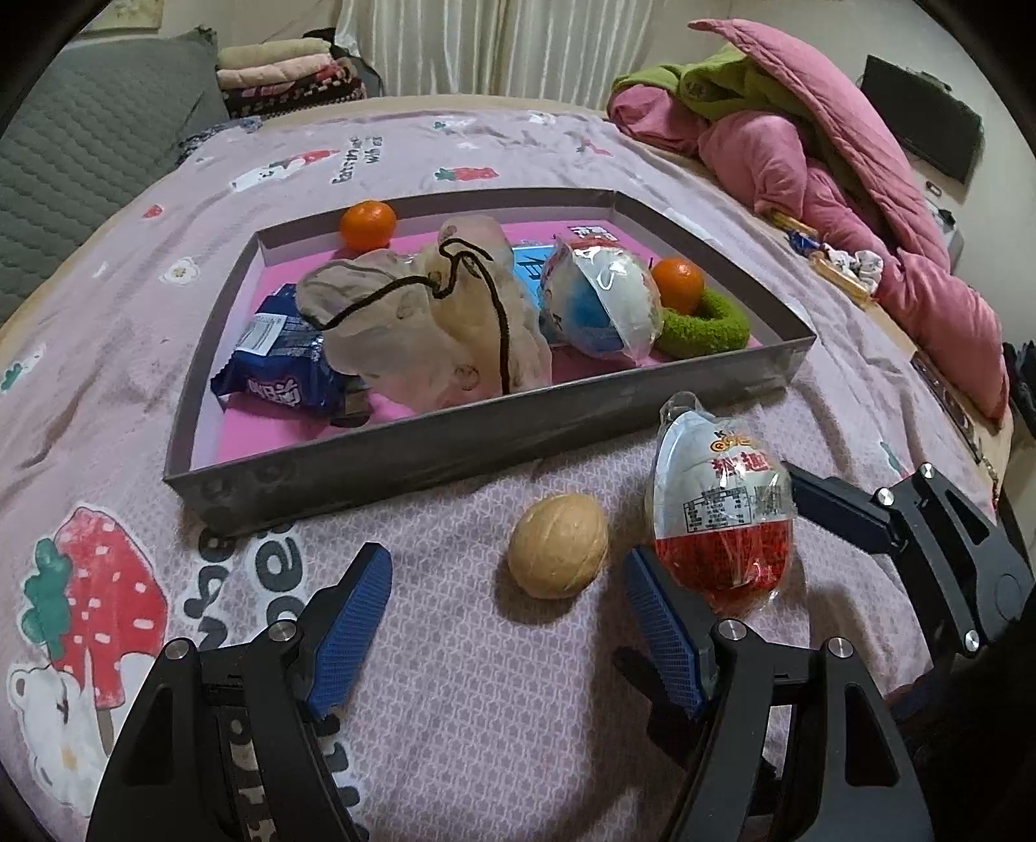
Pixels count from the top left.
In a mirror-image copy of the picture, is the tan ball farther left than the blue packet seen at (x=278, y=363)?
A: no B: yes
B
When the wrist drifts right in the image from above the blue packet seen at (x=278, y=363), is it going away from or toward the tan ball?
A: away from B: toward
B
